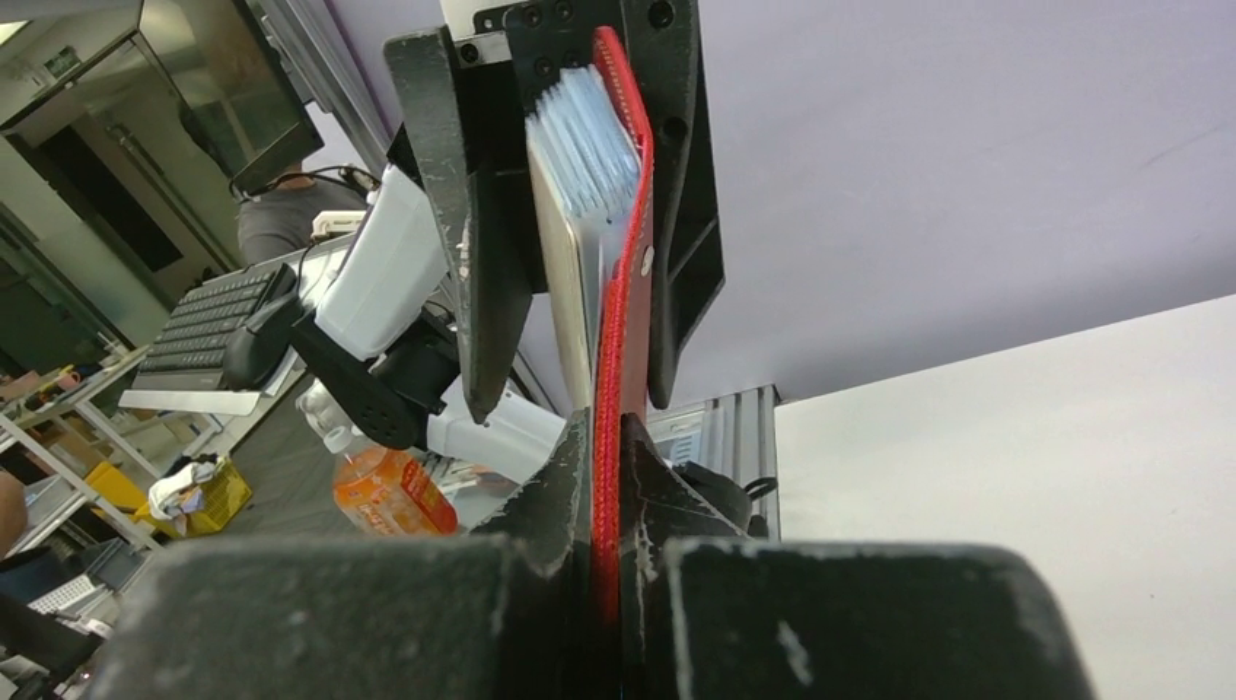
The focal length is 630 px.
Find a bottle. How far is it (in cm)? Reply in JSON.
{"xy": [388, 496], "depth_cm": 73.9}
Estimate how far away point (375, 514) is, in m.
0.74
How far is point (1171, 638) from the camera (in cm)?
39.8
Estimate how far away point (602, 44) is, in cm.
18.5
